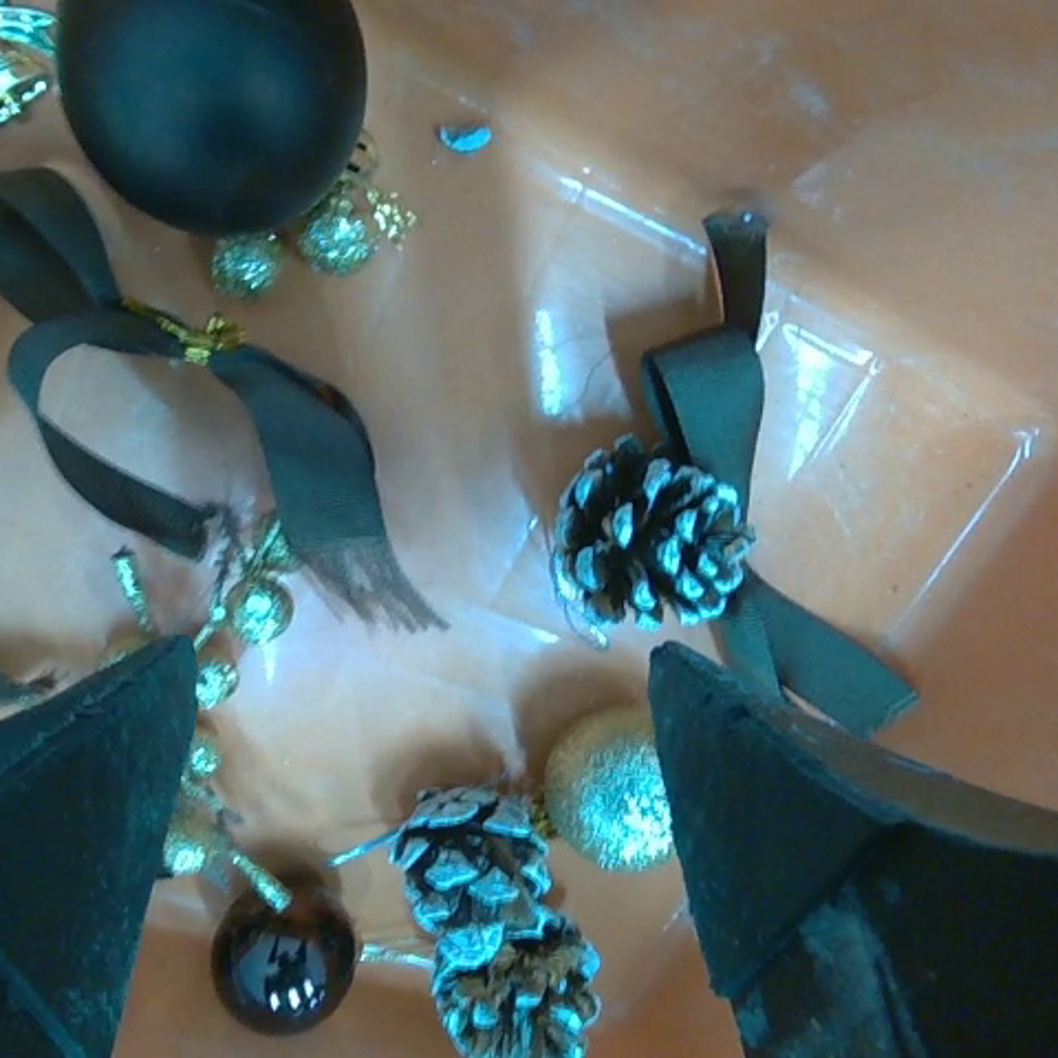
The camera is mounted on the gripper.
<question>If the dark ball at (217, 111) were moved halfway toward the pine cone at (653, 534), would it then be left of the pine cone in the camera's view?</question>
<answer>Yes</answer>
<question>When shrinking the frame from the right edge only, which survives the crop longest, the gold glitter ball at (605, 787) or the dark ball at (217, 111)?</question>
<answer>The dark ball</answer>
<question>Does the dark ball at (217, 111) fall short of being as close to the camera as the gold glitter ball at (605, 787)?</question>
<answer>No</answer>
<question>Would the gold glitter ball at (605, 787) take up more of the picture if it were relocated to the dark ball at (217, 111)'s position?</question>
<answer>Yes</answer>
